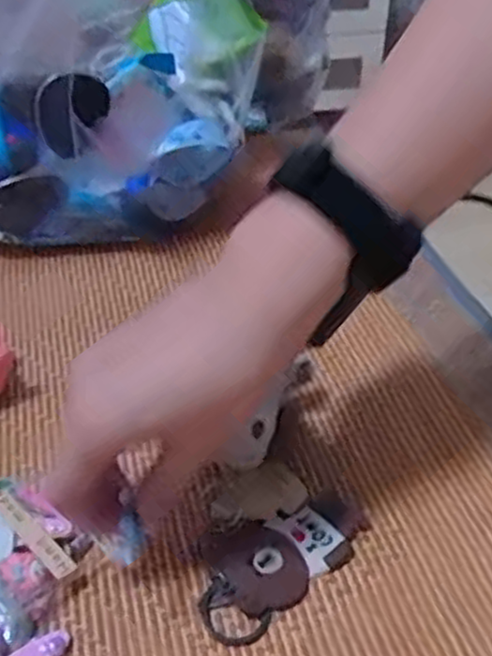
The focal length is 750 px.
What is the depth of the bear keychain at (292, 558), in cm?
34.1
